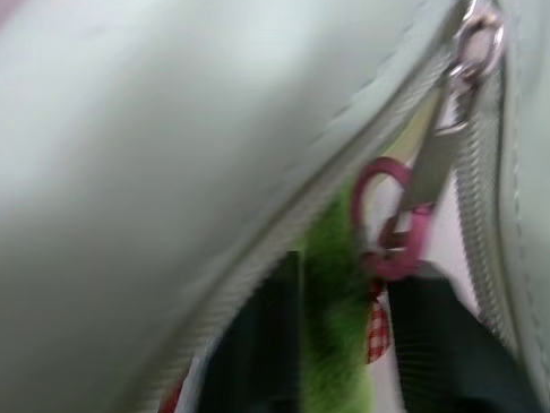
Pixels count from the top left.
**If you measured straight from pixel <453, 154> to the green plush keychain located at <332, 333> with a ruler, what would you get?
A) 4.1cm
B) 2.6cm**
A

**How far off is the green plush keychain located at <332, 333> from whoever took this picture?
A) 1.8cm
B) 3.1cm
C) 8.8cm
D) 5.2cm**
C

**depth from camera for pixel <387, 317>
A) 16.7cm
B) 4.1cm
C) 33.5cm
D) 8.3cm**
D

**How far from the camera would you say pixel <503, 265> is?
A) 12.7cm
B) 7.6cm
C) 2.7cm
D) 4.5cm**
B

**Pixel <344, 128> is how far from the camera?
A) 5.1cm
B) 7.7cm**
B

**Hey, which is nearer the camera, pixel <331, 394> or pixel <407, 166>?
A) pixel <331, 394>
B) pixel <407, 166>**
B

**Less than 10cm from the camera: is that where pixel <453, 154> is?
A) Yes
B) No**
A

